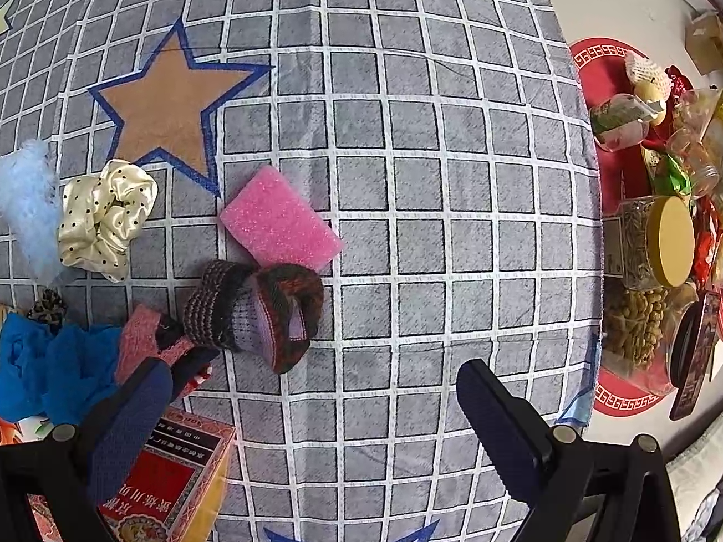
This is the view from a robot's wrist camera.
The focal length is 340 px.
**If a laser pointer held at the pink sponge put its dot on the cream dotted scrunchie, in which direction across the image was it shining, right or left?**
left

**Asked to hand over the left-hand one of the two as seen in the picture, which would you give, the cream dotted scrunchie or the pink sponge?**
the cream dotted scrunchie

